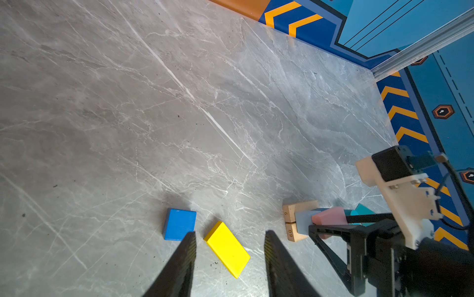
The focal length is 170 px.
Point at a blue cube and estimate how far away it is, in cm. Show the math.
Location: (180, 223)
Edge pixels: (165, 223), (194, 227)
Size in pixels = sqrt((194 - 165)**2 + (227 - 223)**2) = 29 px
Physical size ~ 3.2 cm
Distance = focal length * physical size / size in pixels = 170 * 3.2 / 29 = 18.8 cm
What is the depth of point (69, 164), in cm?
17.9
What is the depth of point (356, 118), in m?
0.489
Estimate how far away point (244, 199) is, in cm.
26.0
